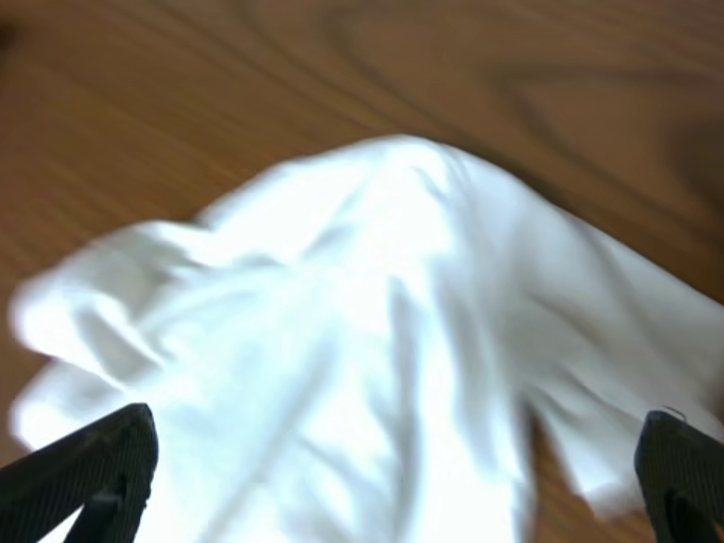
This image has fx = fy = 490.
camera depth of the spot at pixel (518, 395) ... 0.198 metres
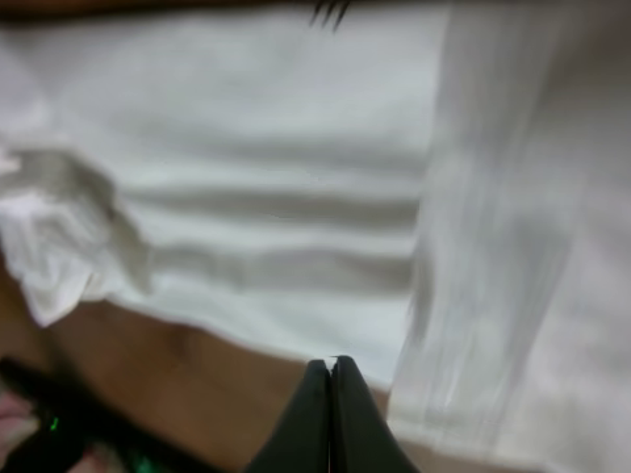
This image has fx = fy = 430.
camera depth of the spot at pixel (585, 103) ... 0.116 metres
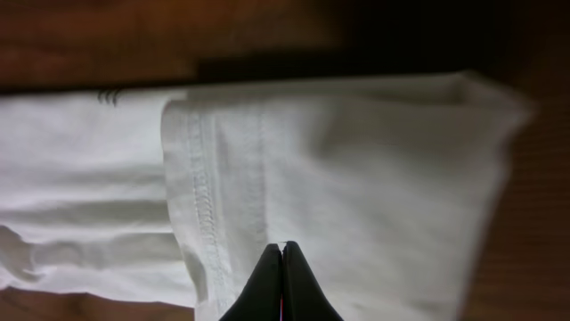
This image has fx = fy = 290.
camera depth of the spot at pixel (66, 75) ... 0.155 metres
